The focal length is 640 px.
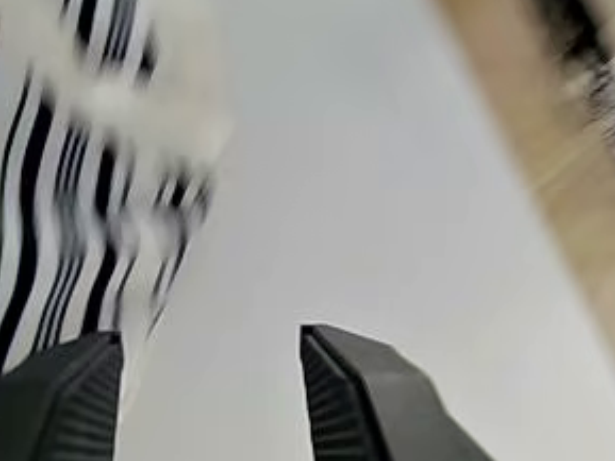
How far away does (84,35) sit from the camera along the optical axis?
0.549 ft

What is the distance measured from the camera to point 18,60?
0.147 m

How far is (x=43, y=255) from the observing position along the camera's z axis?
0.134m

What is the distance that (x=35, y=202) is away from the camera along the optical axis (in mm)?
137

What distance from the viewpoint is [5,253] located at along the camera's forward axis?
0.127m

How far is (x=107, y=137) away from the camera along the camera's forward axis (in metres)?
0.160

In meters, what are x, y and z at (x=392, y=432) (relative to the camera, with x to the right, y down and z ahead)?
(0.009, 0.021, 0.069)

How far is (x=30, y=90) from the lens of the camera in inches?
5.78

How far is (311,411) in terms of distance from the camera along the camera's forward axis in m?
0.096

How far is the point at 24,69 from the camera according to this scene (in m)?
0.147
